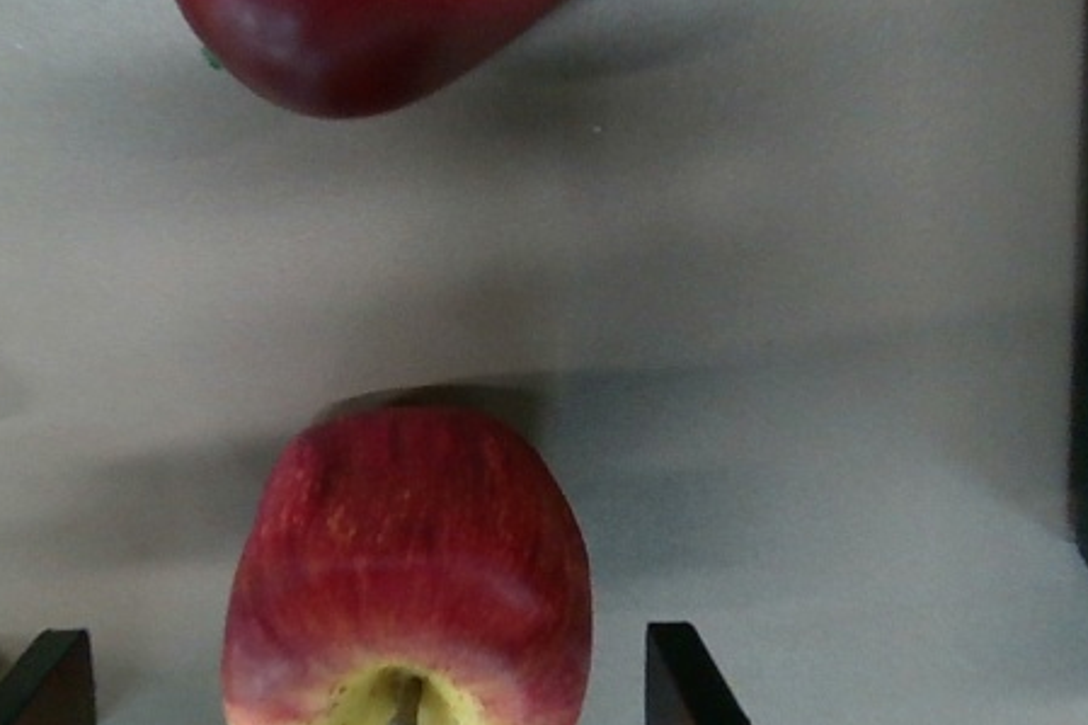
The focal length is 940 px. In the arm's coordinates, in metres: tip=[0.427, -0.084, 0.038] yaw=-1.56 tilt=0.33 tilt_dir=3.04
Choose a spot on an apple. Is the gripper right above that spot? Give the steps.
Apple: pixel (405, 624)
Going straight down, the gripper lands at: (375, 647)
Gap right in the picture ≈ 0.006 m
Gap up in the picture ≈ 0.013 m
Picture right, in the arm's axes = (cos(yaw), sin(yaw)) = (cos(-1.56), sin(-1.56)) = (0.011, -1.000)
Picture up, in the arm's axes = (-sin(yaw), cos(yaw)) = (1.000, 0.011)
Move = gap right · picture right + gap up · picture up = 0.006 · (0.011, -1.000) + 0.013 · (1.000, 0.011) = (0.013, -0.006) m
Goal = tip + move = (0.427, -0.084) + (0.013, -0.006) = (0.440, -0.090) m
Length of the move = √(0.013² + (-0.006)²) = 0.014 m
Lined up (within 0.02 m)? 0.014 < 0.02, so yes
